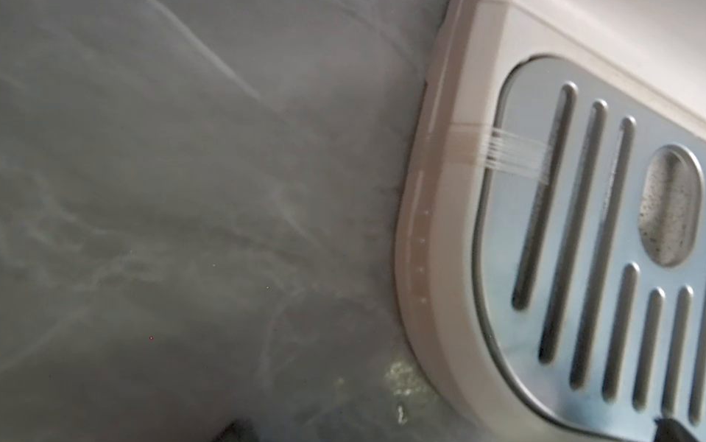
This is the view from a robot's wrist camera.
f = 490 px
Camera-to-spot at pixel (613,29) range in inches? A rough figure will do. 4
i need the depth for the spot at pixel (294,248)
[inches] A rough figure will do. 4
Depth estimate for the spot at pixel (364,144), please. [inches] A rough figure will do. 5
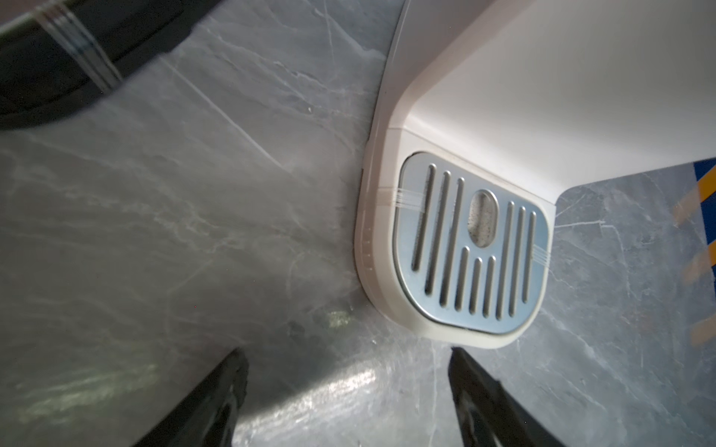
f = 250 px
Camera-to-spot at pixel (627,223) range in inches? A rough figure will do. 9
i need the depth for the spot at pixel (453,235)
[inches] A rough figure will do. 5
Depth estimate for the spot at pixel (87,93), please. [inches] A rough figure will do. 4
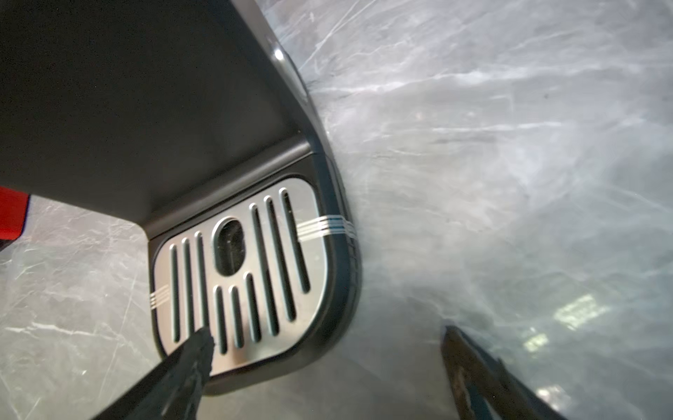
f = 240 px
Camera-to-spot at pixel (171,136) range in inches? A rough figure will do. 4
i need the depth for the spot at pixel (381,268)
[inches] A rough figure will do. 4
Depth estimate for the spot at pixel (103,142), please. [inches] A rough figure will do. 4
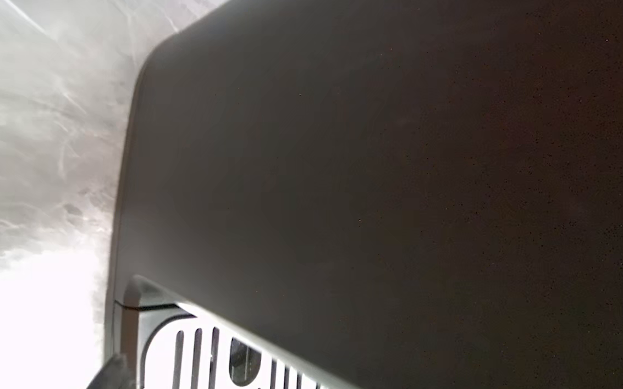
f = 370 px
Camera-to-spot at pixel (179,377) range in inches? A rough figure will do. 6
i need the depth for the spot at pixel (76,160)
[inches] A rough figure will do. 5
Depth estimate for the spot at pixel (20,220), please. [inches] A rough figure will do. 5
